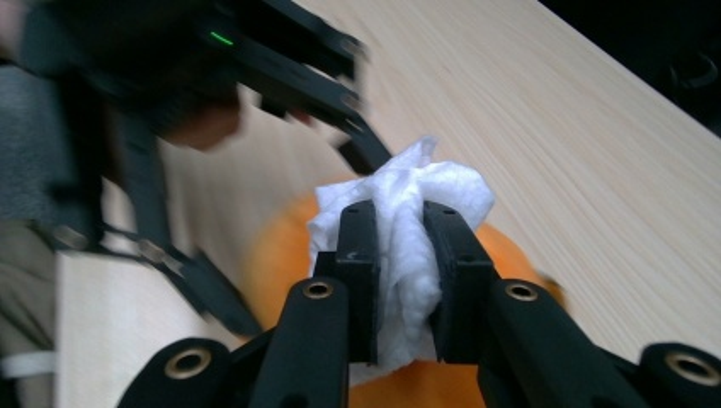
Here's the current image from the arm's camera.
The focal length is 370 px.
| the point at column 499, row 186 depth (from camera) | 296 mm. |
| camera range to the point at column 313, row 303 | 63 mm. |
| the point at column 640, row 147 depth beyond the point at column 143, row 240 | 242 mm. |
| spatial distance the point at column 240, row 192 to the point at column 143, row 240 | 134 mm. |
| distance to the point at column 240, row 192 minus distance to the point at column 67, row 46 | 136 mm. |
| range the point at column 640, row 147 to the point at column 67, row 46 | 444 mm. |
| line length the point at column 313, row 303 to the point at column 614, row 288 | 269 mm. |
| camera range to the point at column 614, row 288 | 254 mm. |
